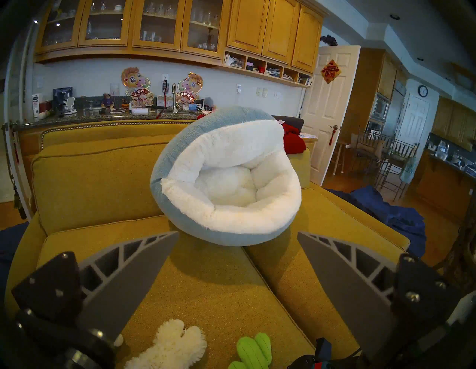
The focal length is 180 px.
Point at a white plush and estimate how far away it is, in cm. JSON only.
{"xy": [233, 181], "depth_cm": 63.6}
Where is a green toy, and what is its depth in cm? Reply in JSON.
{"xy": [253, 351], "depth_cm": 25.5}
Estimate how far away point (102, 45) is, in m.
1.153
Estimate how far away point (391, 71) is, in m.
2.729
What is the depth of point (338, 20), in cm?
192.4
